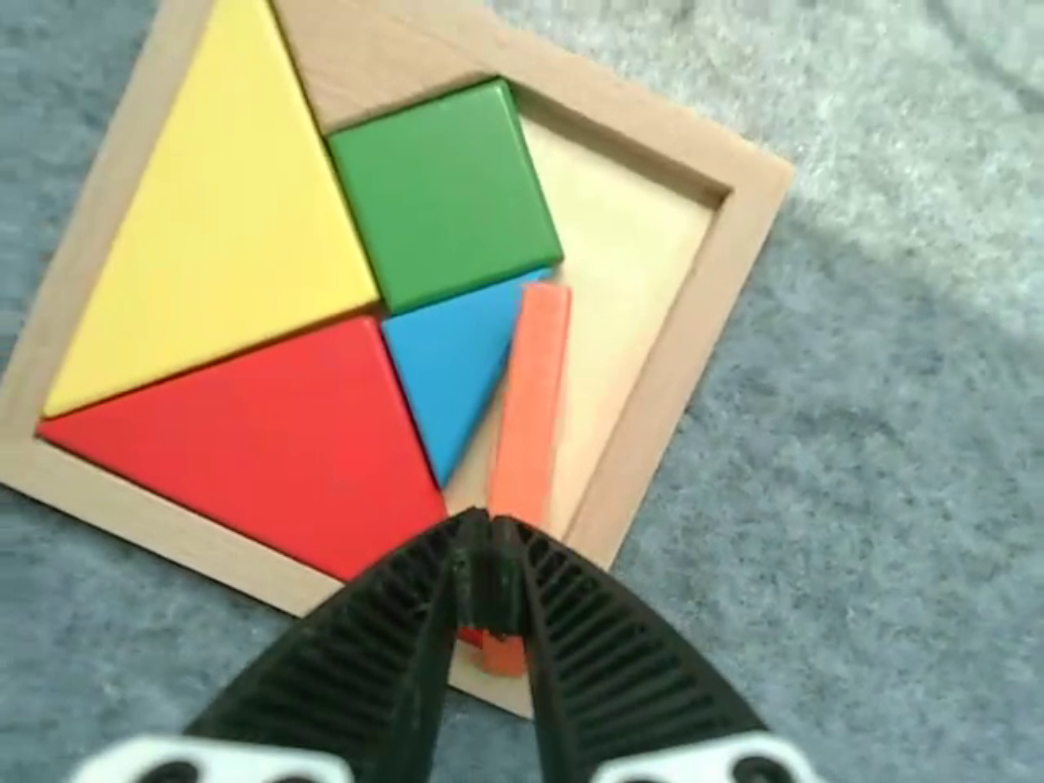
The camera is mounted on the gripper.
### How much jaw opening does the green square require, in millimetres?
Roughly 34 mm.

